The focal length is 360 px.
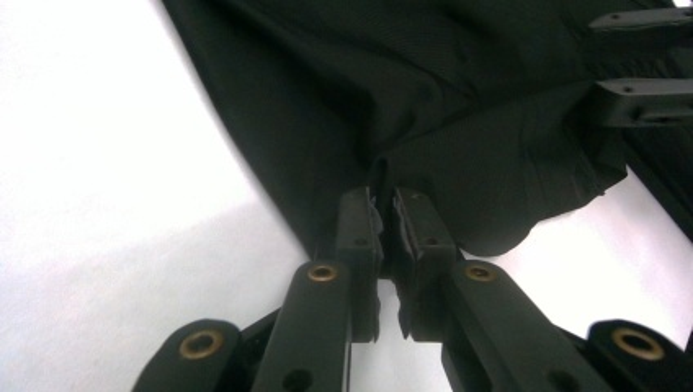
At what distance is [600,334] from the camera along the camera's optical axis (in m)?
0.056

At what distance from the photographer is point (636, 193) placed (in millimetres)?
204

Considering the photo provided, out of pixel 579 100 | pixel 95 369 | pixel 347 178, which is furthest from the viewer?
pixel 579 100

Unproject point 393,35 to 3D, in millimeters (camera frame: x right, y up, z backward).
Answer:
(20, 65, -143)

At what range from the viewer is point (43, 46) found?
90 mm

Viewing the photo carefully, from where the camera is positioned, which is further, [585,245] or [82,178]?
[585,245]

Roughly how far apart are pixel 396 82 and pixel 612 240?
141 mm

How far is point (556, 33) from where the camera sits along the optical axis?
0.627 feet

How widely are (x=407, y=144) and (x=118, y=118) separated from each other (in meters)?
0.085

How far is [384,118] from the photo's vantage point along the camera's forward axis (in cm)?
11.8

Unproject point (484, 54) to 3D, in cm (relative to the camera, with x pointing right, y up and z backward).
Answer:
(6.9, 7.0, -17.4)

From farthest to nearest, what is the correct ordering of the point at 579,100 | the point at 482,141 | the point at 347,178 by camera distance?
the point at 579,100
the point at 482,141
the point at 347,178

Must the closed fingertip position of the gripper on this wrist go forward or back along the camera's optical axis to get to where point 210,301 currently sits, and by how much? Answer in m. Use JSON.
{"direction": "back", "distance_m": 0.023}

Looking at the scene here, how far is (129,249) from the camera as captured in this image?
8.5cm

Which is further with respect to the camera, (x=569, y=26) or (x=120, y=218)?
(x=569, y=26)

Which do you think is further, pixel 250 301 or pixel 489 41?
pixel 489 41

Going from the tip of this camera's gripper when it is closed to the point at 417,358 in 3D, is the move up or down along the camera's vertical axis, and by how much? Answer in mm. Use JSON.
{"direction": "down", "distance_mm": 44}

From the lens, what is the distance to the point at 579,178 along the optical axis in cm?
17.7

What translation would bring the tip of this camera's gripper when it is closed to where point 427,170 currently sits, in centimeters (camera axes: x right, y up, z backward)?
(1.8, 1.5, -1.0)

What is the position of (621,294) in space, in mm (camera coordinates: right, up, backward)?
(133, -48, -168)

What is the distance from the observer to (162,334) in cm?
8.3

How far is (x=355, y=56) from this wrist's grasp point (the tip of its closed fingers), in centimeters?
5.7

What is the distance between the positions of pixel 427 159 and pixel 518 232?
0.056m

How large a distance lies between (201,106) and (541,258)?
0.144 meters

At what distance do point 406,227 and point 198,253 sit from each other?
53 millimetres

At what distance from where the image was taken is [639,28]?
7.22 inches
